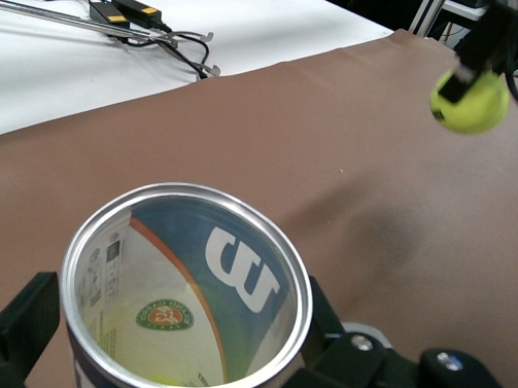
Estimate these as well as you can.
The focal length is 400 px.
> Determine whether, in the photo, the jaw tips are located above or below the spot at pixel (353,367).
above
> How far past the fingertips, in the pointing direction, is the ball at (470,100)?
20.2 centimeters
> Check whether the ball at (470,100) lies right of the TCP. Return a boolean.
true
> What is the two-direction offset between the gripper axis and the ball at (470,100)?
25.2 centimeters right, 8.8 centimeters up
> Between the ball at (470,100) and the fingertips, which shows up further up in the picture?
the ball at (470,100)
